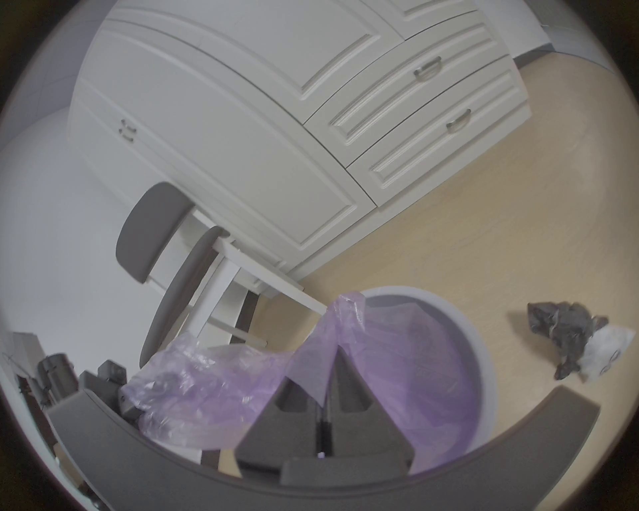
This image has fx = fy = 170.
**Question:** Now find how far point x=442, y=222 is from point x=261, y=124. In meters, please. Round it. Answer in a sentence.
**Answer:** Between point x=261, y=124 and point x=442, y=222, the distance is 0.60 meters.

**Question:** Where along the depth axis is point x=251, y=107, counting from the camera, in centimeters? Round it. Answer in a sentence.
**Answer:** The camera sees point x=251, y=107 at a depth of 38 centimeters.

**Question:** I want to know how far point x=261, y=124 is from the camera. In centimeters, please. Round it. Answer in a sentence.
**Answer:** Looking through the camera, point x=261, y=124 is about 42 centimeters away.

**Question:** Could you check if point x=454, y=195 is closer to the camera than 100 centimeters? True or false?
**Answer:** true

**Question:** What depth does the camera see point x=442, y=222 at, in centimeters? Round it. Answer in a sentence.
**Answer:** Point x=442, y=222 has a depth from the camera of 44 centimeters.

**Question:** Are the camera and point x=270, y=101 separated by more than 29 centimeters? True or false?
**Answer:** true

